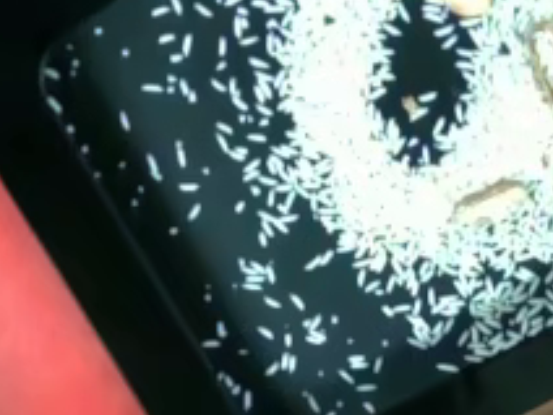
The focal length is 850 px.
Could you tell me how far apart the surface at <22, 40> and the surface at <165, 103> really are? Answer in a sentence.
The distance separating the surface at <22, 40> and the surface at <165, 103> is roughly 49 mm.
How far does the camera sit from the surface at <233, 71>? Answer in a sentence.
Measured from the camera, the surface at <233, 71> is 289 mm away.
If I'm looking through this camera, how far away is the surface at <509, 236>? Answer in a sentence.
The z-distance from the camera to the surface at <509, 236> is 274 mm.
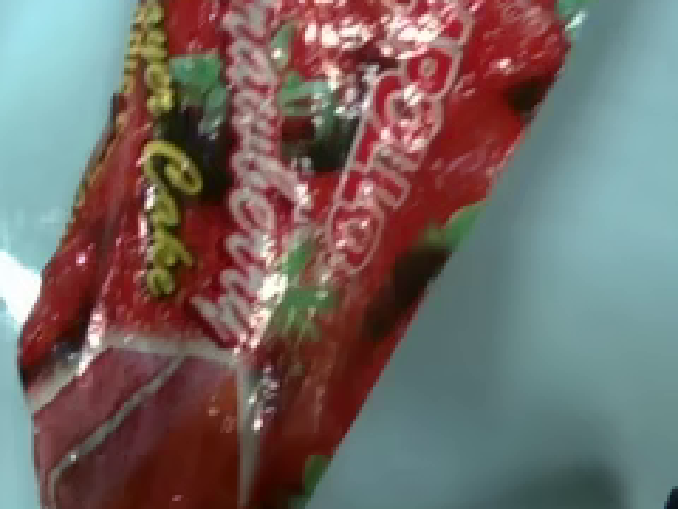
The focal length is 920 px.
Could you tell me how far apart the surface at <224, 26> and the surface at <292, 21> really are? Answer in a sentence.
The distance separating the surface at <224, 26> and the surface at <292, 21> is roughly 8 mm.
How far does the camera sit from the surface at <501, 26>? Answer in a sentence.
Measured from the camera, the surface at <501, 26> is 96 mm away.
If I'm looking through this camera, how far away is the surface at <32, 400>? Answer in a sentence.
The z-distance from the camera to the surface at <32, 400> is 110 mm.
